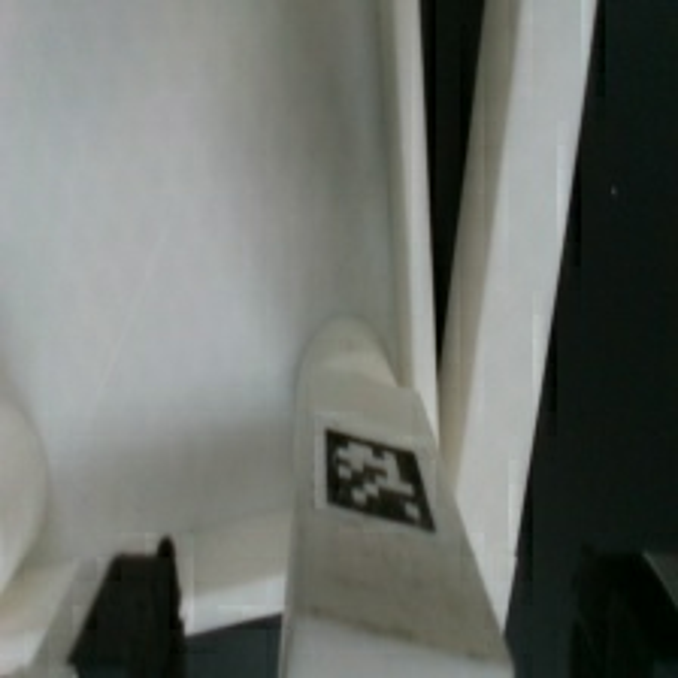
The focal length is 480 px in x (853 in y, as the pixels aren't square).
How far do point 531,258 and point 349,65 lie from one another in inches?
2.48

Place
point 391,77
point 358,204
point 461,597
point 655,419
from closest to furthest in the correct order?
point 461,597
point 391,77
point 358,204
point 655,419

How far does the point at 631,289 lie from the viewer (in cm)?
16.7

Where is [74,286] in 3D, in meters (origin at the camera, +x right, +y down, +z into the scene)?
(-0.084, -0.008, 0.150)

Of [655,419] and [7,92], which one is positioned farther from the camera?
[655,419]

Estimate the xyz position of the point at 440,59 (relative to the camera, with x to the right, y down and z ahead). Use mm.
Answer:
(31, -49, 152)

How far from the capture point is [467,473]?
0.463 feet

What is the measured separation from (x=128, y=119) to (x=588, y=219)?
150mm

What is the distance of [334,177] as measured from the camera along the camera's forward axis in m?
0.152

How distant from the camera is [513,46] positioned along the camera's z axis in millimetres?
129

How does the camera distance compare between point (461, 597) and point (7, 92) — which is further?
point (7, 92)

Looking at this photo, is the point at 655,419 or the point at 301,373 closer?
the point at 301,373

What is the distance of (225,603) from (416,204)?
83mm

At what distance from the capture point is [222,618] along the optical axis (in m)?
0.138

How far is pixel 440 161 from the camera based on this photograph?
0.513 feet

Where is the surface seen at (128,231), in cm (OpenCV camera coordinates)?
(-6.7, -1.8, 15.0)

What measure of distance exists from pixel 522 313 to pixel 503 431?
20mm

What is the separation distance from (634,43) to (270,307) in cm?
12.8

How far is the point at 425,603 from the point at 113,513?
0.410 ft

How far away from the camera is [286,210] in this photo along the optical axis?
5.99 inches

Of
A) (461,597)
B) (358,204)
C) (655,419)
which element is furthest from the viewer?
(655,419)

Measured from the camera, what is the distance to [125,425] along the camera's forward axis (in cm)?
15.7

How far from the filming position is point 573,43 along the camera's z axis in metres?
0.126
